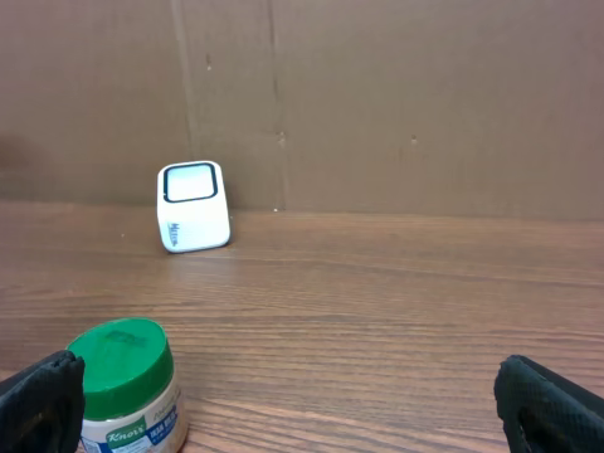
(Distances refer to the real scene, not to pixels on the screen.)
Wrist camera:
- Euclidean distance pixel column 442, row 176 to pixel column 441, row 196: 3.1 centimetres
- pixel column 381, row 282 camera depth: 45.8 centimetres
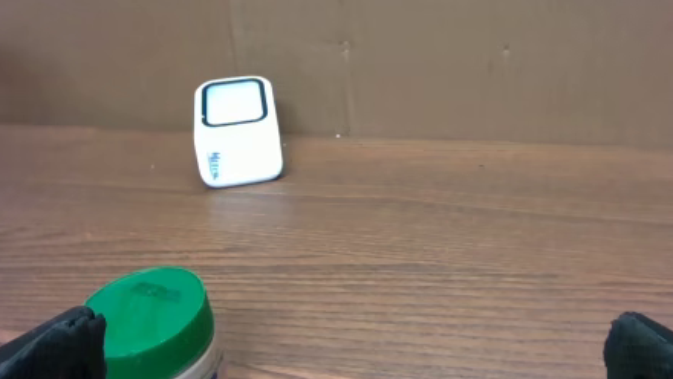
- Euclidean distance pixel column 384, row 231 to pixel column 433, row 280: 8.0 centimetres
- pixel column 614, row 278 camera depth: 37.2 centimetres
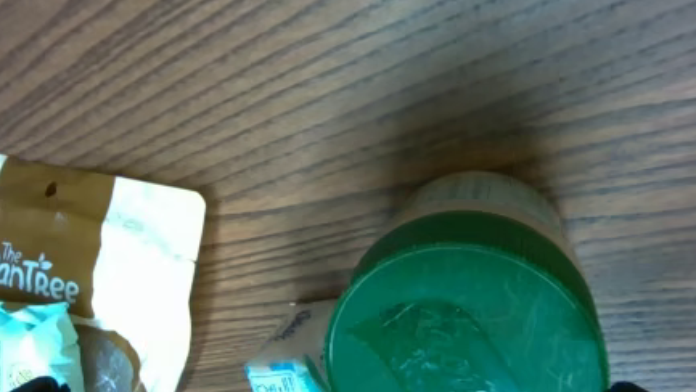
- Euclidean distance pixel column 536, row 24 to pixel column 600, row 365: 11.3 centimetres
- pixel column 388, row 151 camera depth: 19.8 centimetres
